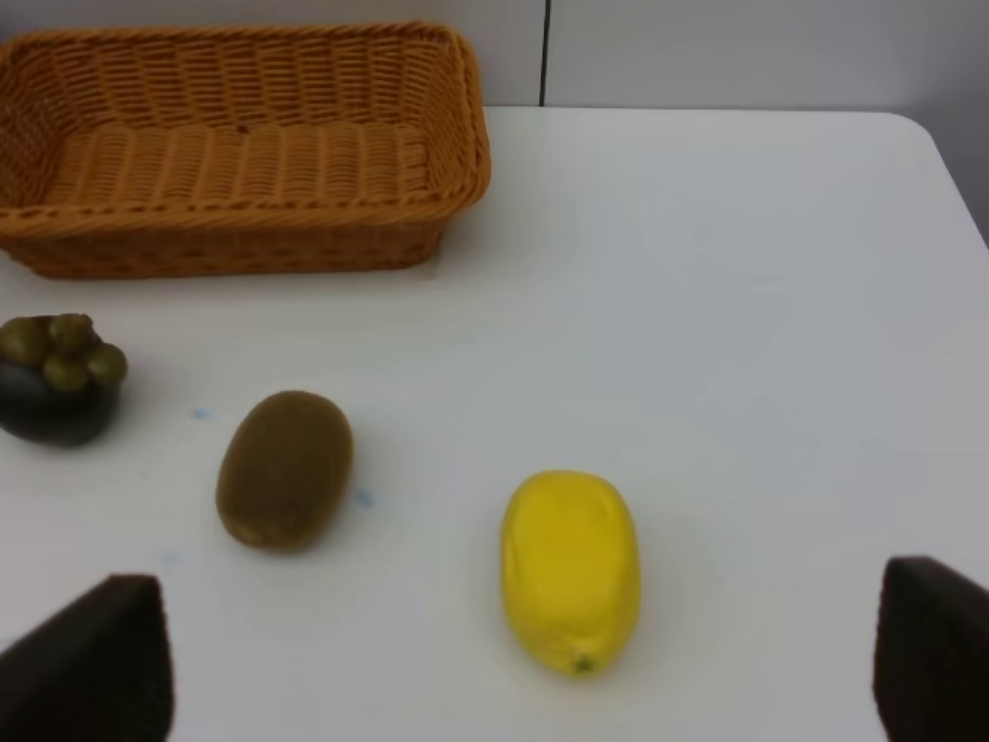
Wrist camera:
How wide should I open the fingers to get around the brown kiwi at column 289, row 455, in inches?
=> Something like 2.1 in.
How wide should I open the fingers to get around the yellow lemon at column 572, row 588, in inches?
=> Something like 2.1 in.
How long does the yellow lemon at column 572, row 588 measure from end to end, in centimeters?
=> 8.2 cm, roughly.
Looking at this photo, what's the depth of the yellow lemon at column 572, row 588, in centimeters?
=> The yellow lemon at column 572, row 588 sits about 35.7 cm away.
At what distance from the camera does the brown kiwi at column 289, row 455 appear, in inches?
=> Close to 16.4 in.
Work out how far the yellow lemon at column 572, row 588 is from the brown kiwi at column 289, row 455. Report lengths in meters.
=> Looks like 0.142 m.
